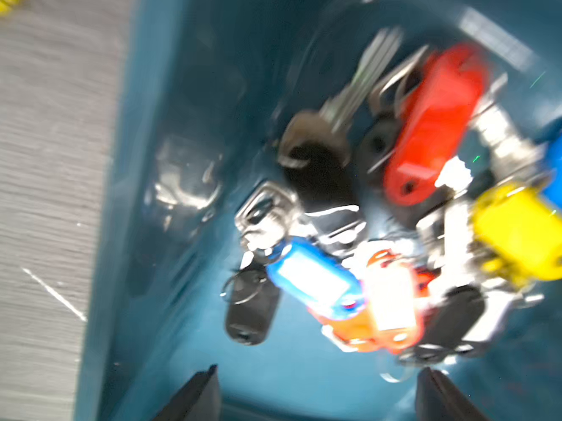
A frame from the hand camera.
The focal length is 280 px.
Which side of the image would the small red-tagged key at [438, 107] move toward on its way to the silver key at [320, 127], the left or the right?
=> left
Quick check: is the small red-tagged key at [438, 107] too wide for fingers that open to 10 mm?
=> yes
